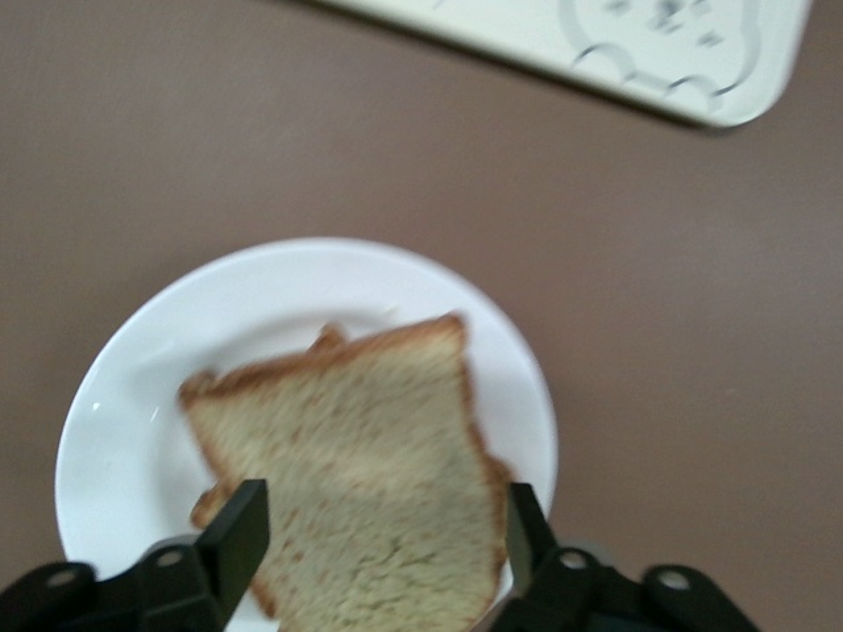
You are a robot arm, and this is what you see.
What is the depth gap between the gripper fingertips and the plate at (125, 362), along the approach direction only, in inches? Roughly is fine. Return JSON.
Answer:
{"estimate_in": 2}
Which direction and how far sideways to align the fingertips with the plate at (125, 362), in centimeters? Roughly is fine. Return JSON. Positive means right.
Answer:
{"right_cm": -12}
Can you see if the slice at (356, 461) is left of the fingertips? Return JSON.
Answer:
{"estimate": true}
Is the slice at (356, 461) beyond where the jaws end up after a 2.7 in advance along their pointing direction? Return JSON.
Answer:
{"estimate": false}
